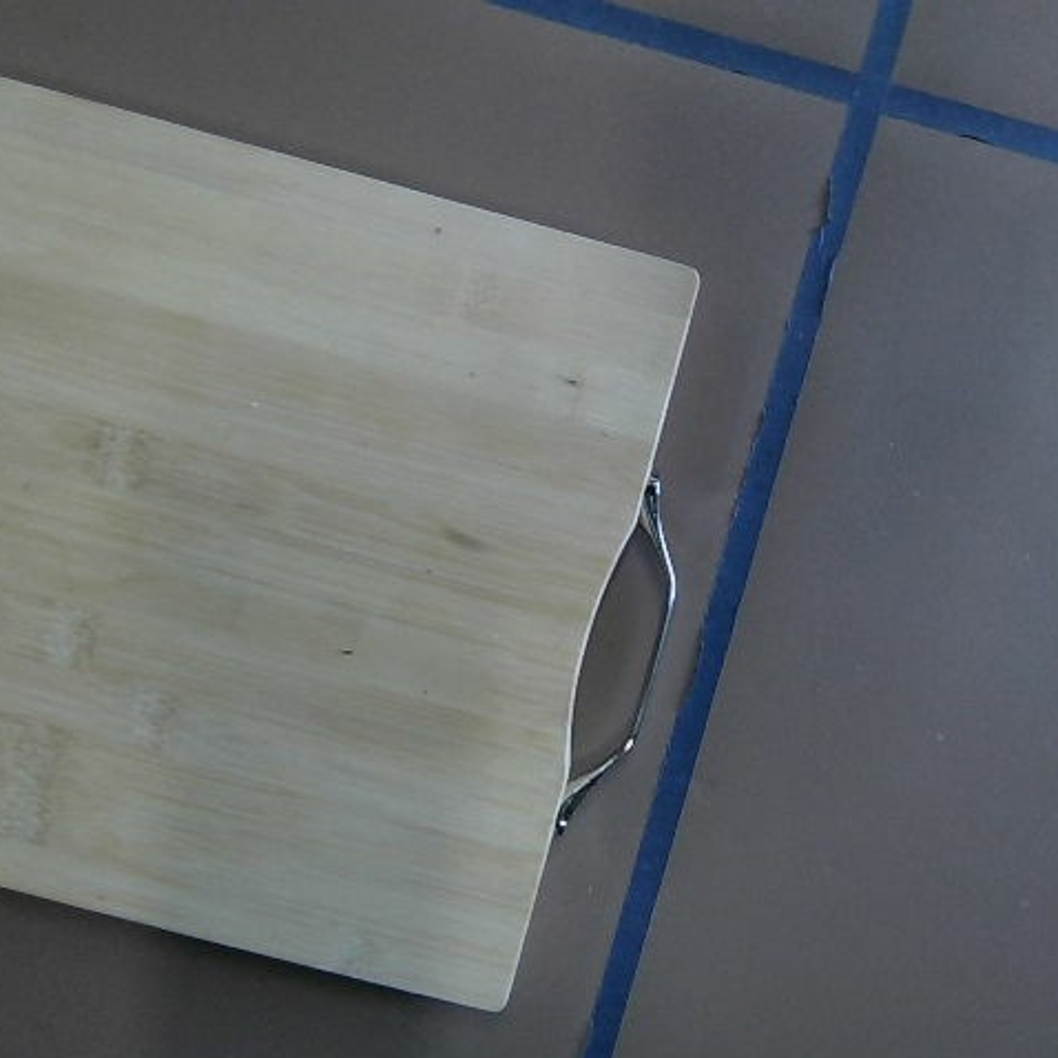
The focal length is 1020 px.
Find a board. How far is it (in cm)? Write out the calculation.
Pixel: (246, 556)
Edge pixels: (111, 916), (309, 164)
Size in pixels = √((309 − 111)² + (916 − 164)²) = 778 px
Physical size ≈ 24.1 cm
Distance from the camera = focal length × physical size ÷ size in pixels = 1020 × 24.1 ÷ 778 = 31.6 cm
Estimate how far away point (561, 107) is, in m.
0.324
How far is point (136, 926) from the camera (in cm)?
32.8
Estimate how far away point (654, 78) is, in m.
0.324
